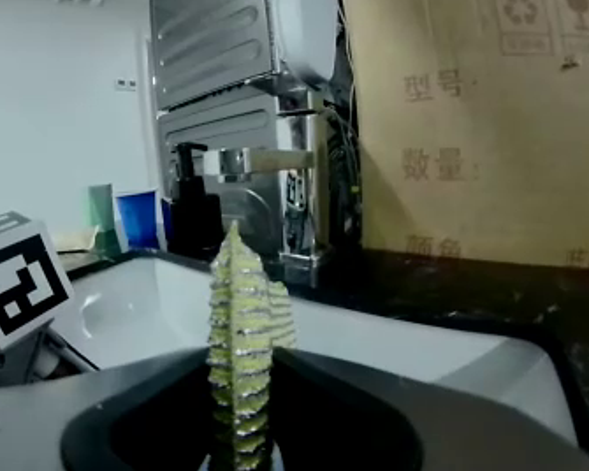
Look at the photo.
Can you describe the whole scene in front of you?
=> I'm looking over a white basin set in a dark countertop, with a shiny metal faucet, a black pump bottle and a blue cup behind it. A large brown cardboard surface with Chinese printing stands on the right, and ribbed metal panels rise in the back. A yellow-green ribbed gripper finger is in the foreground, and a white block with a black square marker pattern is at the left edge.
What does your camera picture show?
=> It shows my ribbed yellow-green gripper finger in front of a white sink with a metal faucet, with a cardboard surface and metal panels behind.
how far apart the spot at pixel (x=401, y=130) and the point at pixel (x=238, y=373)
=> About 10.3 in.
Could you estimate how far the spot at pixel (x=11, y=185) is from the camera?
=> About 46.5 in.
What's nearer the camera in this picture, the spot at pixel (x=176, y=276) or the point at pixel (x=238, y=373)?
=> The point at pixel (x=238, y=373).
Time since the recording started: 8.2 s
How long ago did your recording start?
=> 8.2 s
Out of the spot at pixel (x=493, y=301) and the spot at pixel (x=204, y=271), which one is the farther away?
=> The spot at pixel (x=204, y=271).
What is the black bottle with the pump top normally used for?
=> Dispensing liquid, such as soap
